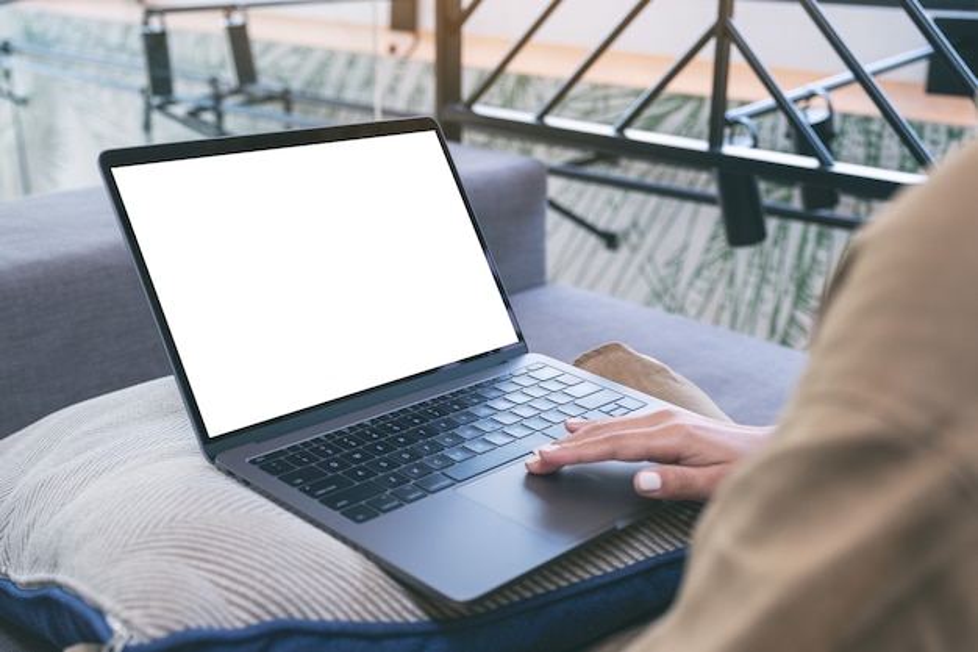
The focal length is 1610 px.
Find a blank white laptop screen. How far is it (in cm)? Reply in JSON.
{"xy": [311, 272], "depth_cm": 114.4}
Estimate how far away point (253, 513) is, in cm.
95.3
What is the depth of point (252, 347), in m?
1.088
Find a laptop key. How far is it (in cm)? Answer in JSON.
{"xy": [496, 457], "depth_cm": 102.9}
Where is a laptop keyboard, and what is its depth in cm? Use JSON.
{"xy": [439, 441], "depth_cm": 104.9}
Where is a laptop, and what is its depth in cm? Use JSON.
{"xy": [366, 347], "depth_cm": 113.6}
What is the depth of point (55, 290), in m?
1.339
